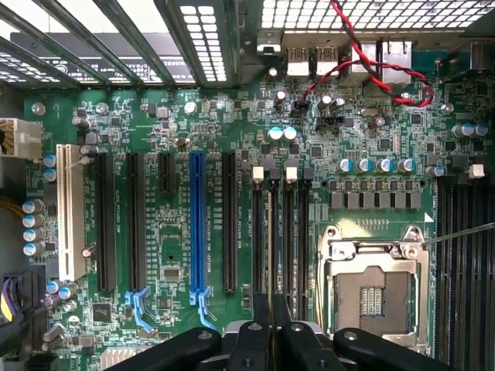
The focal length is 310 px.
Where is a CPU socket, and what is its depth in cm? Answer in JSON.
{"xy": [376, 291], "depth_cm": 20.5}
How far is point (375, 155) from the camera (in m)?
0.204
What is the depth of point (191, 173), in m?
0.195
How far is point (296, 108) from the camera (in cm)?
18.8
